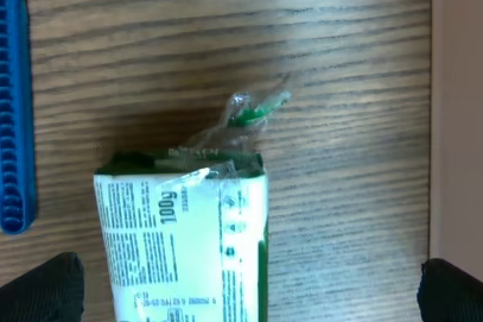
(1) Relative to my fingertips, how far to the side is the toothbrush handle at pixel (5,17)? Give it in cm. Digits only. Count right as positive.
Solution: -8.4
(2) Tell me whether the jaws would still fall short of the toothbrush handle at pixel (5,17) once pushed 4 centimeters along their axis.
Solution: Yes.
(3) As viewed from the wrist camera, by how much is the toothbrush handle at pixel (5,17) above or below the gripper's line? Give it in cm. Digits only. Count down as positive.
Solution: -5.1
